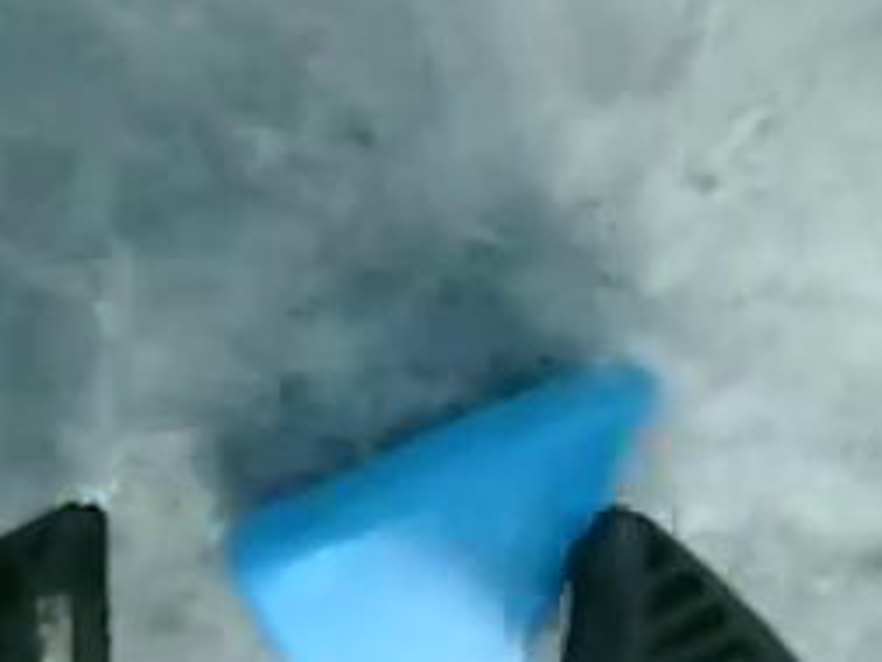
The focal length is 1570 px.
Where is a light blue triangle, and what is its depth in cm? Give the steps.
Pixel: (421, 586)
Edge pixels: (265, 506), (537, 634)
Apparent size = √((537 - 265)² + (634 - 506)²) = 301 px
True size ≈ 2.2 cm
Depth = focal length · true size / apparent size = 1570 · 2.2 / 301 = 11.5 cm
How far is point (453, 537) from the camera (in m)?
0.11
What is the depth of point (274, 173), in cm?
11.9
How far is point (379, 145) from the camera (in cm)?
11.8
